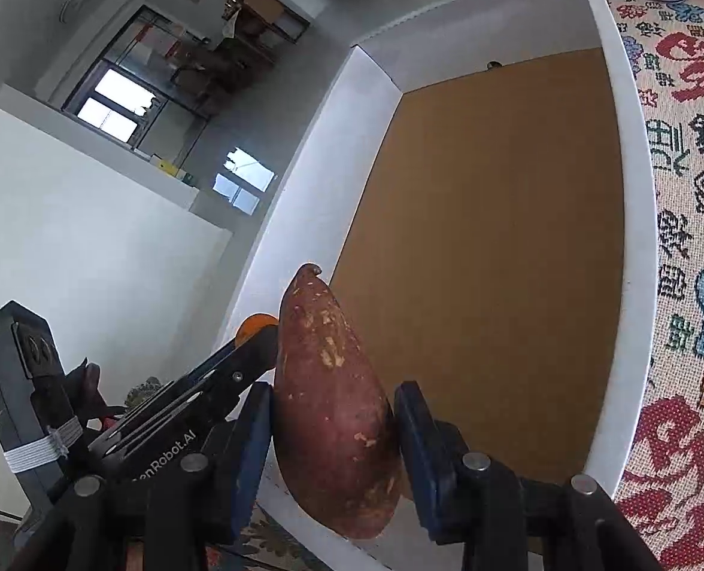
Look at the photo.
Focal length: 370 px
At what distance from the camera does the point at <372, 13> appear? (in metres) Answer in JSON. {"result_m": 2.29}
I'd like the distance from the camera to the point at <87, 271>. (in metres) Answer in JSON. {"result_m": 1.51}
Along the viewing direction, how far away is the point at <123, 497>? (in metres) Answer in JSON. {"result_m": 0.06}
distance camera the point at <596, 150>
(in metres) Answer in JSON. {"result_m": 0.22}
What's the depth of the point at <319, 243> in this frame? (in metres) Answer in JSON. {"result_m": 0.36}
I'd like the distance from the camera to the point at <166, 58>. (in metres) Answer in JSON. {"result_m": 3.92}
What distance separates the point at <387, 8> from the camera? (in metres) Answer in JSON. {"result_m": 2.15}
